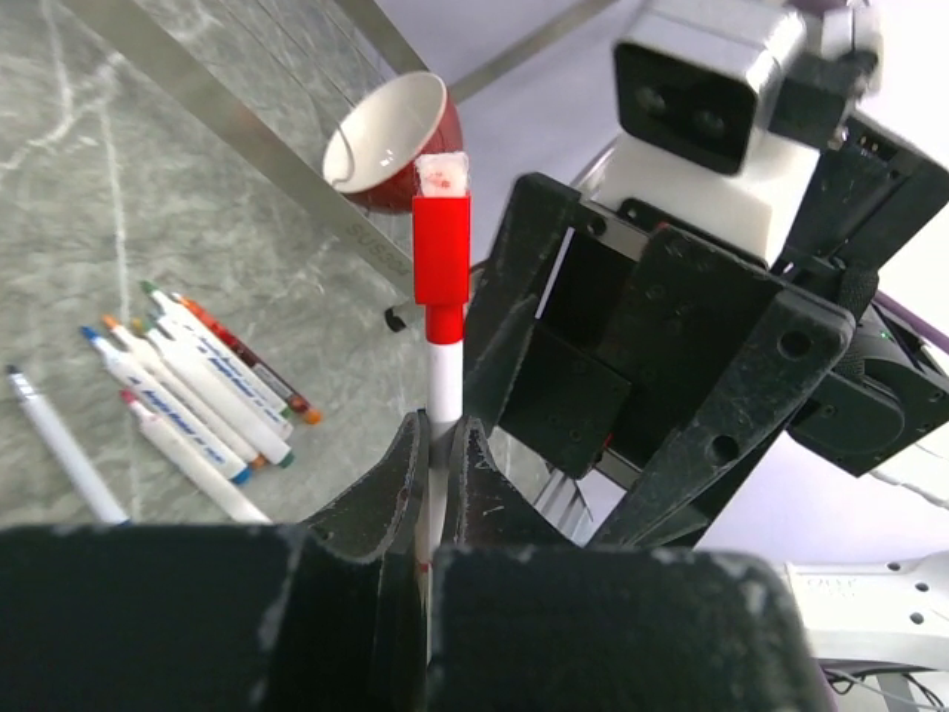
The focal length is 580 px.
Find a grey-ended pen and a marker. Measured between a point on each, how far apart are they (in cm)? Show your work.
Grey-ended pen: at (86, 481), depth ≈ 25.8 cm
Marker: at (120, 364), depth ≈ 28.4 cm
Difference across the image ≈ 5.2 cm
Depth difference = 28.4 - 25.8 = 2.6 cm
Straight-line distance = √(difference across the image² + depth difference²) = √(5.2² + 2.6²) = 5.8 cm
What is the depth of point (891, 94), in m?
0.536
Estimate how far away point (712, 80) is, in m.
0.135
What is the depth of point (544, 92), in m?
0.653
